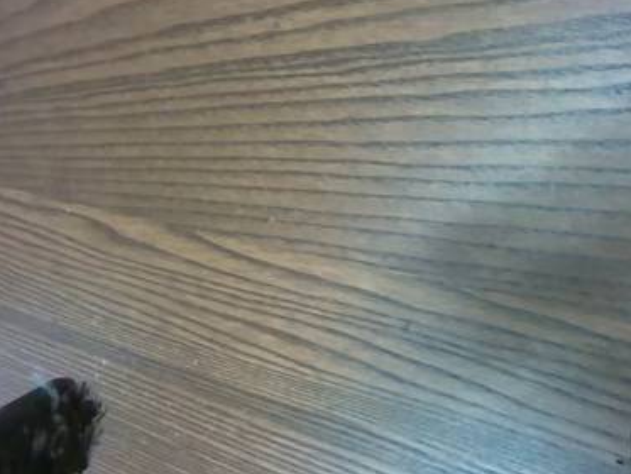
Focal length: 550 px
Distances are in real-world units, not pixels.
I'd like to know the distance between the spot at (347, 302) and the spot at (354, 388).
approx. 3.9 cm
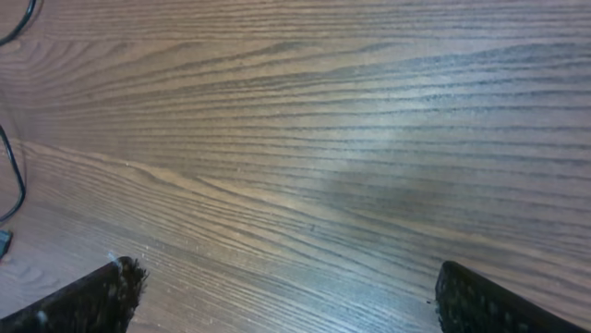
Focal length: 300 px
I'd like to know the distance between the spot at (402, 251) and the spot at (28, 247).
approx. 46.2 cm
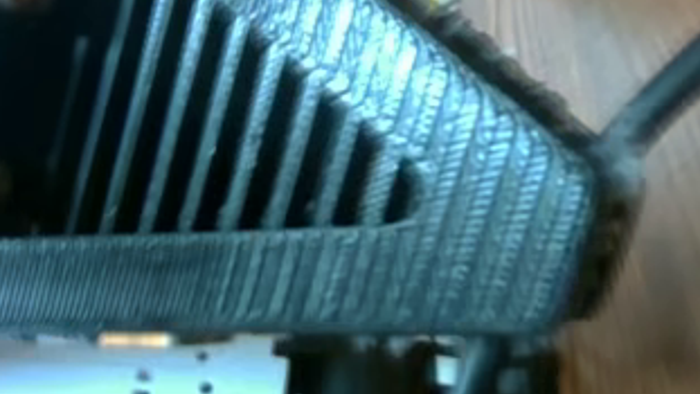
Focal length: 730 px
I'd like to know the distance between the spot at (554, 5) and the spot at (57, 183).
approx. 57.5 cm
